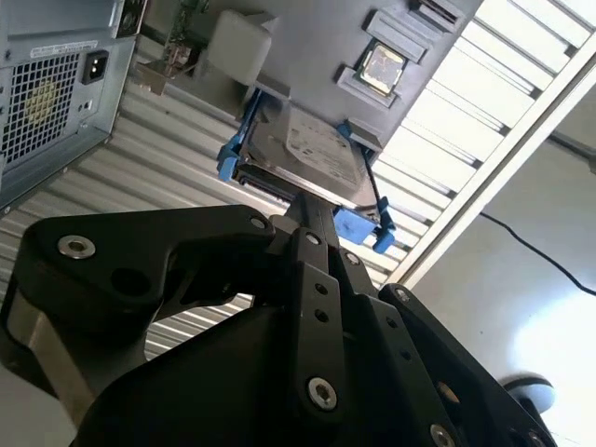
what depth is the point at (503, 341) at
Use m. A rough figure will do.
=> 1.63 m.
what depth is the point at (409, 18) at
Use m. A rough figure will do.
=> 0.30 m.
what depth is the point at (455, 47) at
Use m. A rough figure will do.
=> 0.32 m.
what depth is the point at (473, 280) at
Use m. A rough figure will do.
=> 1.46 m.
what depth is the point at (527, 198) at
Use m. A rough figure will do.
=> 1.23 m.
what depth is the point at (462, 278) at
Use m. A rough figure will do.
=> 1.45 m.
